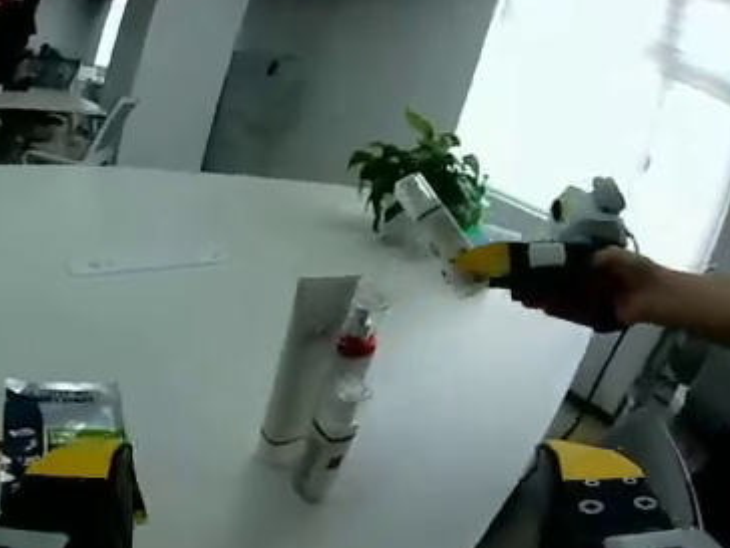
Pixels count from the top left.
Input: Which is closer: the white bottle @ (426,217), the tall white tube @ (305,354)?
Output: the tall white tube
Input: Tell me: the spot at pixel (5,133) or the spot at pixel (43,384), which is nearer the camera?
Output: the spot at pixel (43,384)
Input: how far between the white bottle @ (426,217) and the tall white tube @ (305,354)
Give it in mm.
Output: about 163 mm
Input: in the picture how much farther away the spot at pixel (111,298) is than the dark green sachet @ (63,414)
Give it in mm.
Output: about 194 mm
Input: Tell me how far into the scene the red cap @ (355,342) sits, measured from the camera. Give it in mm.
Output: about 343 mm
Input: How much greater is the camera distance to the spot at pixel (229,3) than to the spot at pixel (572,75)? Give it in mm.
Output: about 373 mm
